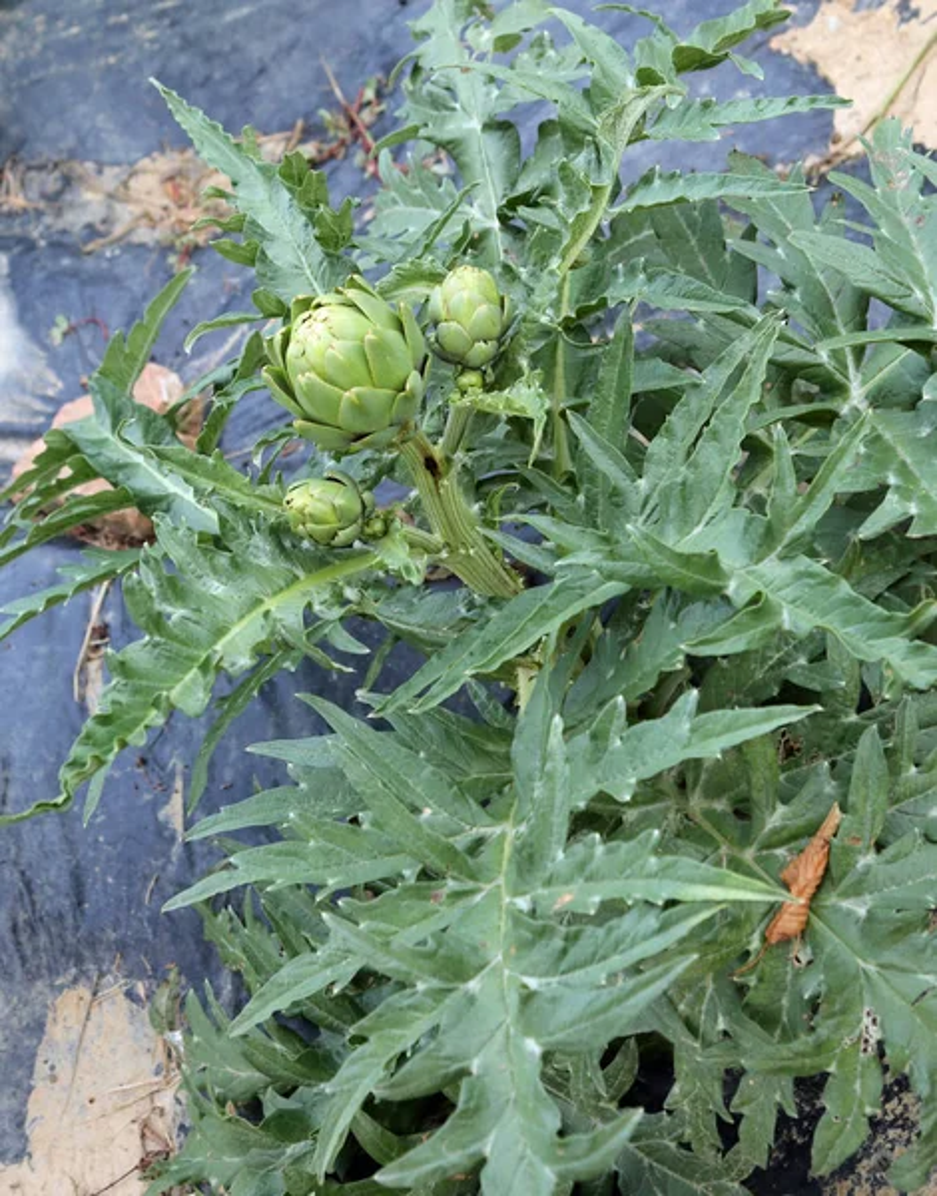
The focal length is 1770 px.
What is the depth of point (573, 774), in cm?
95.0
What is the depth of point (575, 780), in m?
0.948
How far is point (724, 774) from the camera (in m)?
1.057
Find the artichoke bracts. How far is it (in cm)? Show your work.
Pixel: (349, 369)
Edge pixels: (343, 288), (353, 451)
Size in the image = √((353 - 343)² + (451 - 288)²) = 163 px
Real size ≈ 8.5 cm
Distance = focal length · real size / size in the image = 1770 · 8.5 / 163 = 92.3 cm
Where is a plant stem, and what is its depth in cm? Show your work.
Pixel: (561, 393)
Edge pixels: (559, 477), (591, 234)
Size in the image = √((591 - 559)² + (477 - 234)²) = 245 px
Real size ≈ 15.6 cm
Distance = focal length · real size / size in the image = 1770 · 15.6 / 245 = 112.7 cm
